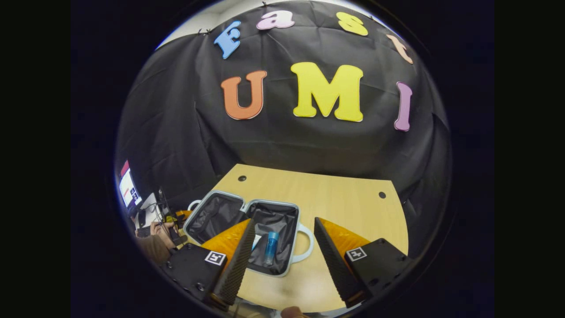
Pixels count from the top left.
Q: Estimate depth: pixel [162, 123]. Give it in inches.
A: The range from the camera to pixel [162, 123] is 25.9 in.
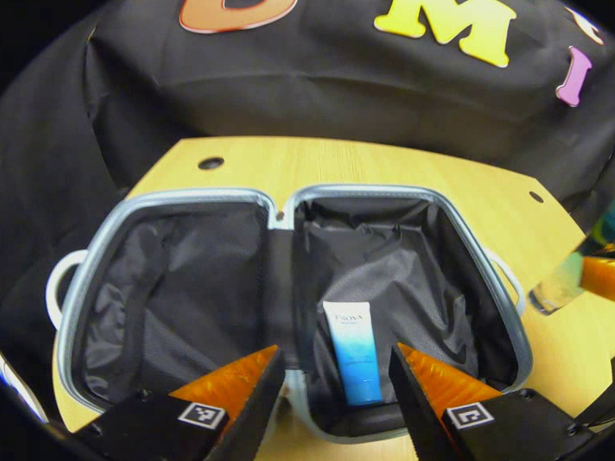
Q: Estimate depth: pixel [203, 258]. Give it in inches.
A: The range from the camera to pixel [203, 258] is 9.5 in.
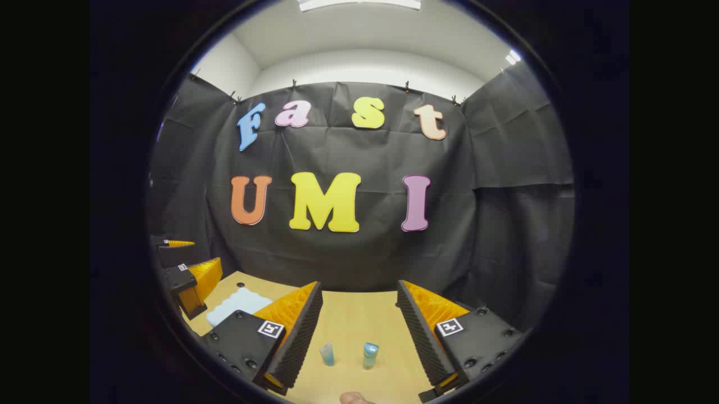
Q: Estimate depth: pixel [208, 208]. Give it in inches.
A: The range from the camera to pixel [208, 208] is 34.8 in.
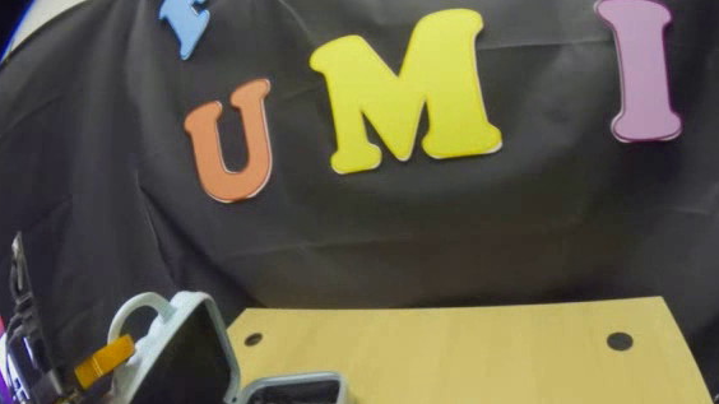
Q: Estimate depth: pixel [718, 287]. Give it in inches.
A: The range from the camera to pixel [718, 287] is 27.4 in.
